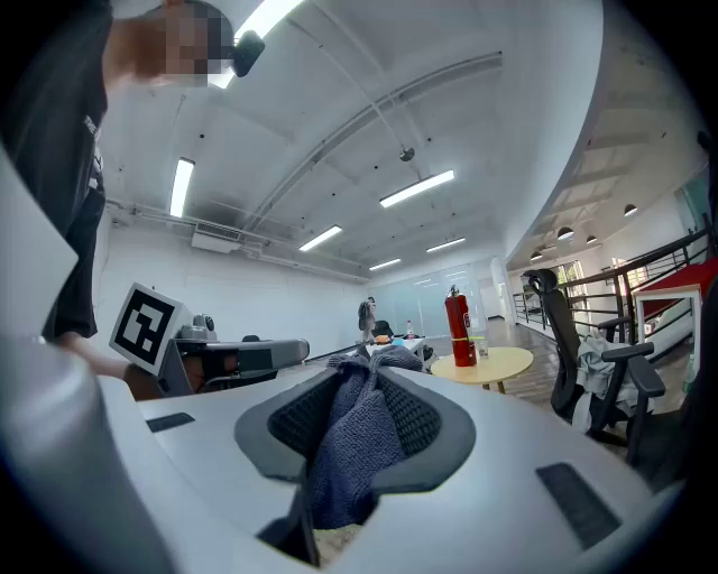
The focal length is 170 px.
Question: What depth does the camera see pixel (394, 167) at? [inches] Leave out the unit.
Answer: 113.5

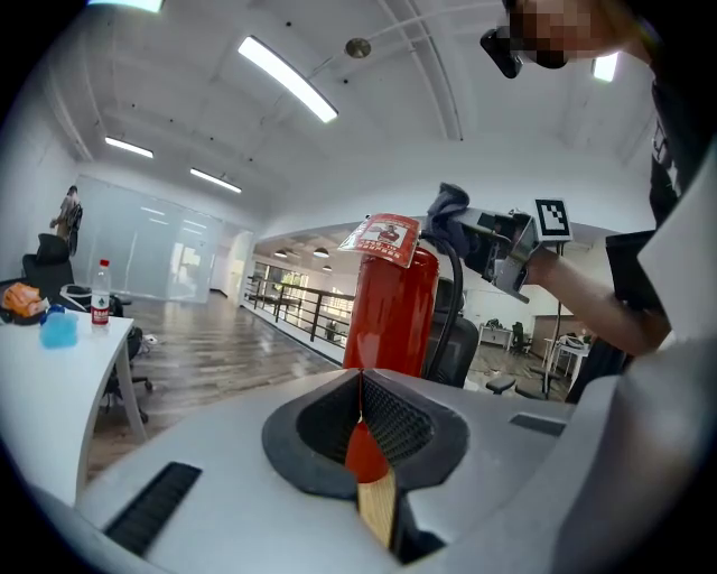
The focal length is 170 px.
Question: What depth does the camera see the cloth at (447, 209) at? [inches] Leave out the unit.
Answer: 8.8

